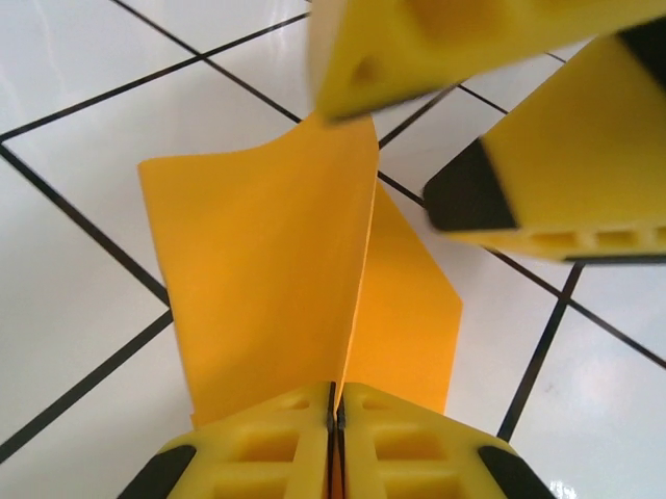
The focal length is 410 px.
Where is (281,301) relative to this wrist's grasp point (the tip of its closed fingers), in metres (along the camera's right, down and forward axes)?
(-0.018, -0.018, 0.041)

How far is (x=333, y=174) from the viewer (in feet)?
0.60

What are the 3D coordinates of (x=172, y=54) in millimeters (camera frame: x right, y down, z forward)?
(-79, -98, 203)

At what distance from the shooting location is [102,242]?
0.14 metres

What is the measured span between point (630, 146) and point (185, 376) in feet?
0.40

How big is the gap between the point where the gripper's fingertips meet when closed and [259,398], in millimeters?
32

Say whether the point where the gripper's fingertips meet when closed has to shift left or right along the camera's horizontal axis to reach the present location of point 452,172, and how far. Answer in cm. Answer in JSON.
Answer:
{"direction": "right", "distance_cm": 3.0}

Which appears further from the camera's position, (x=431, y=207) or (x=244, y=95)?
(x=244, y=95)

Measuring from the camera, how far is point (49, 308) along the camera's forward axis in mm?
119

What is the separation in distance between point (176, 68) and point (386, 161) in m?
0.11

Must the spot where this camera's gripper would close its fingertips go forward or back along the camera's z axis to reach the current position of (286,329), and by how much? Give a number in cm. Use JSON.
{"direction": "forward", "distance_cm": 3.7}

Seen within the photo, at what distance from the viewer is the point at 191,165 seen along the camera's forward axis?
6.35 inches

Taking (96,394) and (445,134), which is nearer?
(96,394)

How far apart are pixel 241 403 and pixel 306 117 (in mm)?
133

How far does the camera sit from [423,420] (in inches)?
2.81

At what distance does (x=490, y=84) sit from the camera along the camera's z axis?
24.6 centimetres

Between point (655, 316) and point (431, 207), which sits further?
point (655, 316)

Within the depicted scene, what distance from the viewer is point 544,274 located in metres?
0.16

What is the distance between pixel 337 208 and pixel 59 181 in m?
0.10

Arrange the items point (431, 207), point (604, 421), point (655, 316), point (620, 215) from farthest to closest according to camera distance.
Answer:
point (655, 316) > point (604, 421) > point (431, 207) > point (620, 215)

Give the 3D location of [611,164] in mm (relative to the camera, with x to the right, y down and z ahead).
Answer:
(58, -18, 84)

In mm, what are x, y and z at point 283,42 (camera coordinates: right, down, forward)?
(-27, -118, 230)

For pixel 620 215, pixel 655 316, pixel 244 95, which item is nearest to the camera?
pixel 620 215

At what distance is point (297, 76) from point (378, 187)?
82 mm

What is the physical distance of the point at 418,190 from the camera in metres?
0.18

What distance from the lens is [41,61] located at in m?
0.18

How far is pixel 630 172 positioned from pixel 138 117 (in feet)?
0.56
